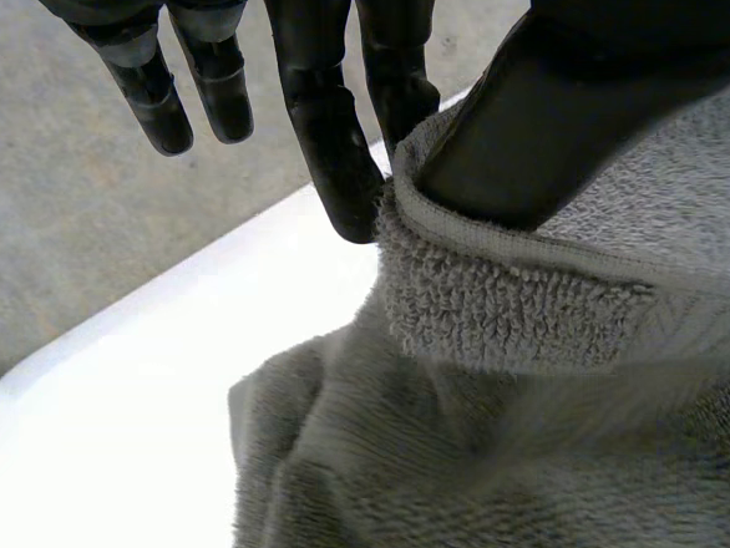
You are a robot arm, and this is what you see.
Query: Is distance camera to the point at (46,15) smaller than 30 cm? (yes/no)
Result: no
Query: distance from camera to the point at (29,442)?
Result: The camera is separated from the point at (29,442) by 44 cm.
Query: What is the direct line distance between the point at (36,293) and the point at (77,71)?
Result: The point at (36,293) and the point at (77,71) sit about 28 cm from each other.
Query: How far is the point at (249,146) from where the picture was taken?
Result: The distance between the lens and the point at (249,146) is 68 cm.
